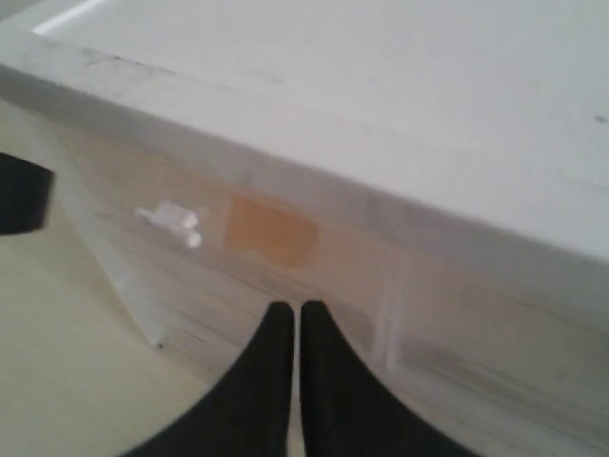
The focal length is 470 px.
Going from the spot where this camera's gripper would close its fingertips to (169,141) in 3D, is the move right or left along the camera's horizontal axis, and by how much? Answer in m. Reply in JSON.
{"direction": "left", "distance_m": 0.037}

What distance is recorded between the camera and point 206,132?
0.122 metres

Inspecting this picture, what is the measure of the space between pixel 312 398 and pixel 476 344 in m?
0.084

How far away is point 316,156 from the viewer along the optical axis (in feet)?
0.364

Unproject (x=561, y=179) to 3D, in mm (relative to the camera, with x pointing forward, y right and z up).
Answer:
(100, 54, 6)

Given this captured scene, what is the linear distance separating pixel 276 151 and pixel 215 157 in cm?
2.1

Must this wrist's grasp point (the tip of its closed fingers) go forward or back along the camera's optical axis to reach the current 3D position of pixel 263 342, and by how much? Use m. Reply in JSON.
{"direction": "back", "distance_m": 0.027}

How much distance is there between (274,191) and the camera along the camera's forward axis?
122 mm

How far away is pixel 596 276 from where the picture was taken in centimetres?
9.0

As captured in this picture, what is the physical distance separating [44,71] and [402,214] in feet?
0.406

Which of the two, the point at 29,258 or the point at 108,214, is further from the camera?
the point at 29,258

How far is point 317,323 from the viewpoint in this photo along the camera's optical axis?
4.01 inches

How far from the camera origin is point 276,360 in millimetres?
87

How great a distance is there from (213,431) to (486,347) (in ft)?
0.344

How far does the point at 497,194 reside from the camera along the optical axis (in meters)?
0.099

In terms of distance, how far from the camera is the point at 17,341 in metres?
0.355

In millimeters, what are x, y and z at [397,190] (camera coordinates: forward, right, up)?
(102, 21, 4)

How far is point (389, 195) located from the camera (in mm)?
103

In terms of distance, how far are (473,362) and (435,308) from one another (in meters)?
0.026

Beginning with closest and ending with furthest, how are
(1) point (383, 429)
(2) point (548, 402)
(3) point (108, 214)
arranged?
1. (1) point (383, 429)
2. (2) point (548, 402)
3. (3) point (108, 214)

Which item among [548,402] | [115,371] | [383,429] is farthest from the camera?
[115,371]

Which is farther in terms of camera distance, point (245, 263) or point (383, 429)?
point (245, 263)

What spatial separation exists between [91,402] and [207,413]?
297 millimetres

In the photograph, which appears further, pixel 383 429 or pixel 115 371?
pixel 115 371

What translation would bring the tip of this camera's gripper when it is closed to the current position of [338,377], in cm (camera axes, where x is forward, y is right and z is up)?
(-3.9, 0.7, 0.3)

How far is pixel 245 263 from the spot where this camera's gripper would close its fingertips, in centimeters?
7.0

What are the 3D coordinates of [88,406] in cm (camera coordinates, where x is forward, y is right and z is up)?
(31.6, -14.3, -13.2)
